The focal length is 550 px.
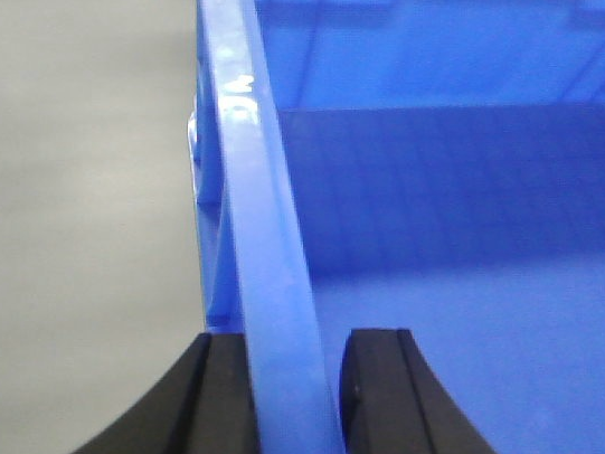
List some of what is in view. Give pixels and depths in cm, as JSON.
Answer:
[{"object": "blue bin", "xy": [256, 187], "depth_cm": 11.0}]

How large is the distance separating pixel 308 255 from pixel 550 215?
0.158 m

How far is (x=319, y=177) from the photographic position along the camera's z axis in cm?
33.3

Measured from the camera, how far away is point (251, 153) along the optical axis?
115mm

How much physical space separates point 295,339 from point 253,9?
87 mm

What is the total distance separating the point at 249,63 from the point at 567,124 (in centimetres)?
32.6

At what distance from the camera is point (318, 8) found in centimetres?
30.4

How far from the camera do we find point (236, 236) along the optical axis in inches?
4.38

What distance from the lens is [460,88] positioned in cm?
36.2

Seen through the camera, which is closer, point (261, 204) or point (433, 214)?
point (261, 204)

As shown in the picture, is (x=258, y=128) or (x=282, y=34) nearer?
(x=258, y=128)

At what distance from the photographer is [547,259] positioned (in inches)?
13.22

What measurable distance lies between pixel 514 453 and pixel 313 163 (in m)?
0.189

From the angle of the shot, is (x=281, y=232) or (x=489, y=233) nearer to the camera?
(x=281, y=232)

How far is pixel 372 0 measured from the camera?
299mm

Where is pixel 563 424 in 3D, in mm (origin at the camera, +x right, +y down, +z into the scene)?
(131, 99, 286)

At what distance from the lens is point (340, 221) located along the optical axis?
0.321m

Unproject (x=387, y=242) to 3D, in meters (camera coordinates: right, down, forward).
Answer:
(0.049, 0.009, 0.322)
